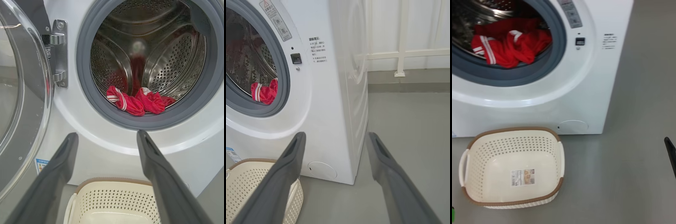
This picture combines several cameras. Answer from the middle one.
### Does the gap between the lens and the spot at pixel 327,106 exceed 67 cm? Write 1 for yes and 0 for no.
0

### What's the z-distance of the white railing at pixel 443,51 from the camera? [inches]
About 35.5 in.

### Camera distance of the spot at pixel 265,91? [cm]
About 51.4 cm.

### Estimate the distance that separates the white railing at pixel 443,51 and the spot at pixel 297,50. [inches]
About 37.0 in.

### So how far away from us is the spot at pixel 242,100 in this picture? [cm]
About 49.8 cm.

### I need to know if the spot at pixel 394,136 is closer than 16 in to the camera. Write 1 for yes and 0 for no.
0

